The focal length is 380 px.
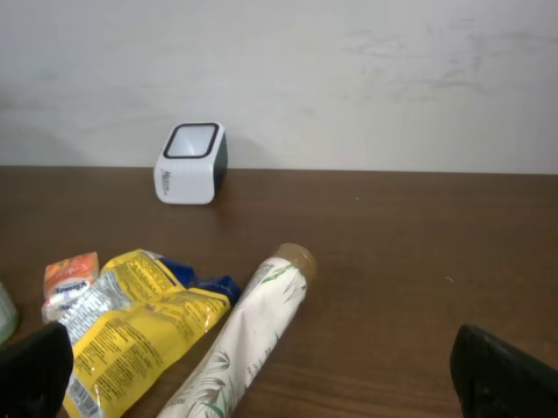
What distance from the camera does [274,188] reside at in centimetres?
58.2

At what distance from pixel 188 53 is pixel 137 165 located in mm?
234

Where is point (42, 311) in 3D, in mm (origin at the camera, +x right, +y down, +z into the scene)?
(-219, 95, 334)

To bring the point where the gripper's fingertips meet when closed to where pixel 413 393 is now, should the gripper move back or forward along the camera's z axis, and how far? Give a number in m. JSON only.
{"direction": "forward", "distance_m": 0.178}

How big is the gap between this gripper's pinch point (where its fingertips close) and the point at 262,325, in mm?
196

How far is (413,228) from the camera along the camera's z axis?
46.3cm

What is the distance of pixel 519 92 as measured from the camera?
0.53 meters

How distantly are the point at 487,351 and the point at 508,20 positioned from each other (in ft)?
1.78

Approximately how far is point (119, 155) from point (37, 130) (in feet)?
0.57

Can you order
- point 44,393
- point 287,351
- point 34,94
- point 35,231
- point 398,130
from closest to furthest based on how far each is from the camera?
point 44,393, point 287,351, point 35,231, point 398,130, point 34,94

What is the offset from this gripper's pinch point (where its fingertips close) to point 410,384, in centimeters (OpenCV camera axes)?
(10.1, 9.3, 18.3)

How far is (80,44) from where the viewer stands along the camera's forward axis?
0.60m

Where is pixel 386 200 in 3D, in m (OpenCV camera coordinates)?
(0.147, -0.012, 0.530)

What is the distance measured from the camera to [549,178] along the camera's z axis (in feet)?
1.85

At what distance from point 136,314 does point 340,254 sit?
22.2cm

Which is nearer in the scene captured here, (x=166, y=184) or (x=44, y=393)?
(x=44, y=393)

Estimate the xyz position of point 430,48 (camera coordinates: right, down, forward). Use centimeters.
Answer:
(20.4, -21.8, 51.9)

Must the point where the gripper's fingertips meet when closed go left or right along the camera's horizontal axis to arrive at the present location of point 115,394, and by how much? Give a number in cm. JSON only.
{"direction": "left", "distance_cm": 11.0}

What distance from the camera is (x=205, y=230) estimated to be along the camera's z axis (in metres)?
0.48

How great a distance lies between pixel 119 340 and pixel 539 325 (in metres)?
0.34

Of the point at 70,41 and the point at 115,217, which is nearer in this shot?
the point at 115,217

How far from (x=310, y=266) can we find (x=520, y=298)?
18.9 centimetres

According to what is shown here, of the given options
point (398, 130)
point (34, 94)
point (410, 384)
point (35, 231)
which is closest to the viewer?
point (410, 384)

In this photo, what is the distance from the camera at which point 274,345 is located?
313mm

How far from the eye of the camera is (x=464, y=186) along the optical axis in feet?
1.81

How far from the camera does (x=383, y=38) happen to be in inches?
20.64

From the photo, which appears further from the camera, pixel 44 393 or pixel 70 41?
pixel 70 41
